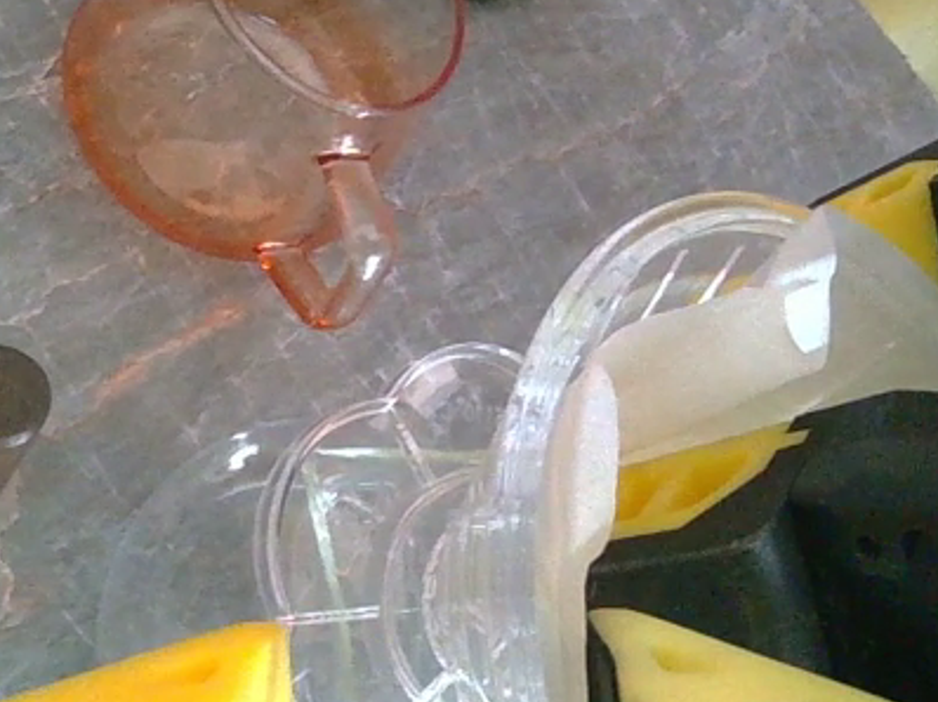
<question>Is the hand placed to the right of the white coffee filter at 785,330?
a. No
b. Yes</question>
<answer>a.</answer>
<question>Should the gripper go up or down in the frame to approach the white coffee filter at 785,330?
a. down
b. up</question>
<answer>b.</answer>
